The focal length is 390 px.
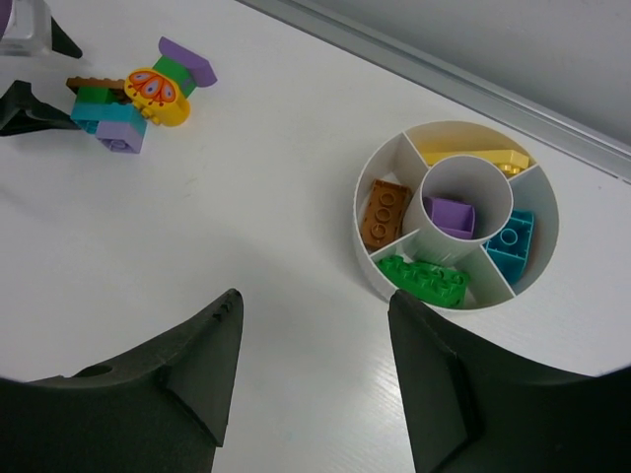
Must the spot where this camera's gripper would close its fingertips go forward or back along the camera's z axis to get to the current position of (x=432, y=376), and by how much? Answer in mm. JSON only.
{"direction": "back", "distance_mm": 55}

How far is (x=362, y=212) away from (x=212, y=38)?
28.5 centimetres

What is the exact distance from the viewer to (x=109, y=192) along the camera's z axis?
401 mm

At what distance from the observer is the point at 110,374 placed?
7.0cm

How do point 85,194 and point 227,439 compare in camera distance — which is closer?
point 227,439

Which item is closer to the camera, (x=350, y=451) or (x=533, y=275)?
(x=533, y=275)

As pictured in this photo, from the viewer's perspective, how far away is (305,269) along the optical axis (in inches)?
14.53

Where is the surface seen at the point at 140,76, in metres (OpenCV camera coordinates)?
(-0.180, -0.163, 0.383)

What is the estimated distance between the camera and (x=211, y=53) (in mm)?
442

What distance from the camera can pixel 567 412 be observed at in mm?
47

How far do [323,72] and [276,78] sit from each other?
5.3 centimetres

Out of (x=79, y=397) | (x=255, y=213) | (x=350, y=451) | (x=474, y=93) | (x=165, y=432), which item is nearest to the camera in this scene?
(x=79, y=397)

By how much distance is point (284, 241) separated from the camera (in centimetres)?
37.7

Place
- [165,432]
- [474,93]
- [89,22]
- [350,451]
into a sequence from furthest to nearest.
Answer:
[89,22]
[474,93]
[350,451]
[165,432]

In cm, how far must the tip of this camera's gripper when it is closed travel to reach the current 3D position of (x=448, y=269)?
19.9

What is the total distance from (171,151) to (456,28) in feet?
1.11

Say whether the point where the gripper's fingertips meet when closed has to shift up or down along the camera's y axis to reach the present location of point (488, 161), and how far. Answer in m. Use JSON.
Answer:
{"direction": "up", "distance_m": 0.076}

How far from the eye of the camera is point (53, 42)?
0.40 metres

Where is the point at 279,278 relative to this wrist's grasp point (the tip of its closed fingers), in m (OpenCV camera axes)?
(-0.037, 0.014, 0.219)

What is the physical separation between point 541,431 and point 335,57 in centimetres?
44.4

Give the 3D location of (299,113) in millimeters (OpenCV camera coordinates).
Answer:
(-23, -134, 415)

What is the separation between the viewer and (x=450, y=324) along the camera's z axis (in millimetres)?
104

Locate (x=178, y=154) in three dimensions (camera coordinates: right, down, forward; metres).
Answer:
(-0.150, -0.090, 0.409)

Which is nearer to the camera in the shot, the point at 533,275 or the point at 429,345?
the point at 429,345

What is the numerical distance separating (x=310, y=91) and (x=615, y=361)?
1.278 ft

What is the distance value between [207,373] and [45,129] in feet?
1.38

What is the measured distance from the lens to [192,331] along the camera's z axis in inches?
3.91
